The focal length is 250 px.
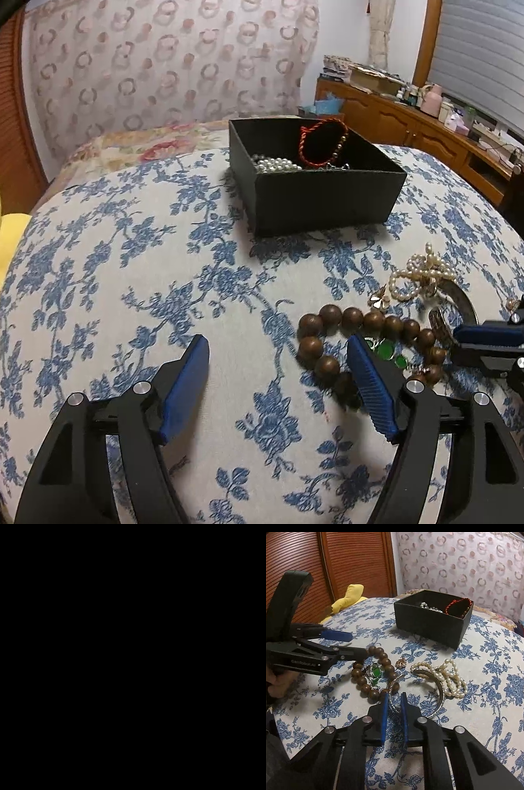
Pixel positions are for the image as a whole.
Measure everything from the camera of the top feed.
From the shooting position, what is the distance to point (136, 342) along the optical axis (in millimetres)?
130

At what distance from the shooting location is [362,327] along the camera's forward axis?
5.50 inches

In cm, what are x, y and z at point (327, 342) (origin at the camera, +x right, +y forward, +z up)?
(3.8, 13.6, -4.7)

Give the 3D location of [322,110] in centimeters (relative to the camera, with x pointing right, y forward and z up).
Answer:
(43.4, 160.4, 116.6)

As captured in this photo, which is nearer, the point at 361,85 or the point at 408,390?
the point at 408,390

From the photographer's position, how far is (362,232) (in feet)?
0.664

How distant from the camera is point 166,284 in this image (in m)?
0.158

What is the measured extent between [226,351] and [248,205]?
0.360 feet

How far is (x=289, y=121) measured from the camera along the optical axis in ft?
0.778

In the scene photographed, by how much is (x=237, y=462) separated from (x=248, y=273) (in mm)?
116

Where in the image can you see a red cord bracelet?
(322, 145)

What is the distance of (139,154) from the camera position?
0.954 metres

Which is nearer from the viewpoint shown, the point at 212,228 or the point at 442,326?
the point at 442,326

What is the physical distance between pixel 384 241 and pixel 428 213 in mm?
96

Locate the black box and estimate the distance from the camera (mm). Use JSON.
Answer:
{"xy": [320, 193], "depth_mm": 168}

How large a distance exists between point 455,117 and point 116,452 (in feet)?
5.747

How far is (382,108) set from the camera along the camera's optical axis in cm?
129.0

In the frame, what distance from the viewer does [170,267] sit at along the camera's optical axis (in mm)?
168

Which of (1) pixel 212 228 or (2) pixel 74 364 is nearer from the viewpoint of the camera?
(2) pixel 74 364
